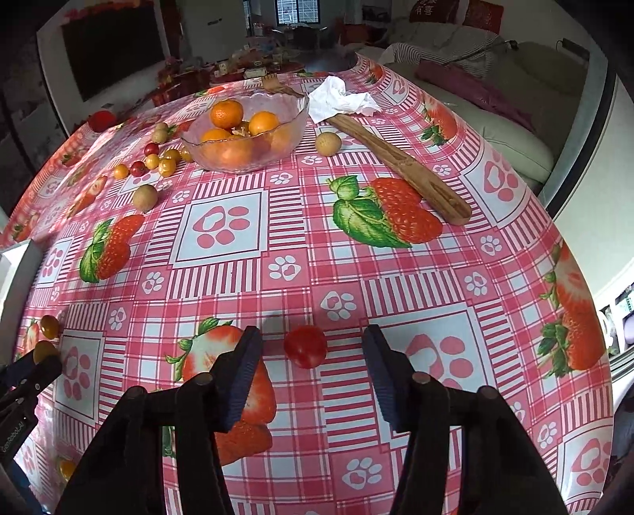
the red cherry tomato est. width (centimetres): 2.1
real distance the crumpled white tissue located at column 337, row 99 to the wooden fork located at column 400, row 163 (centimetres): 13.4
range to the crumpled white tissue (centimetres): 24.8
the wooden fork-the red cherry tomato closer to camera: red cherry tomato
